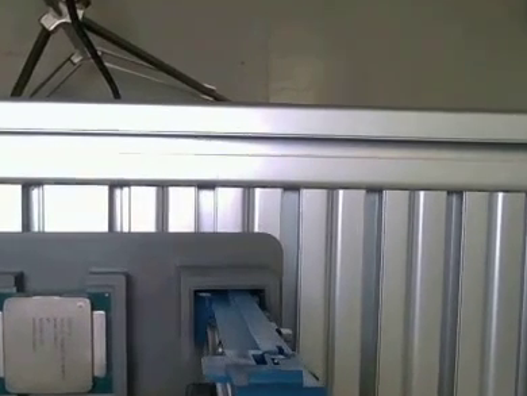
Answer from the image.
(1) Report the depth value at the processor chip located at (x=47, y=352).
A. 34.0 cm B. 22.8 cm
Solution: B.
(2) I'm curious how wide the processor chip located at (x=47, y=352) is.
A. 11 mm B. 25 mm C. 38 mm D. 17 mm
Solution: C.
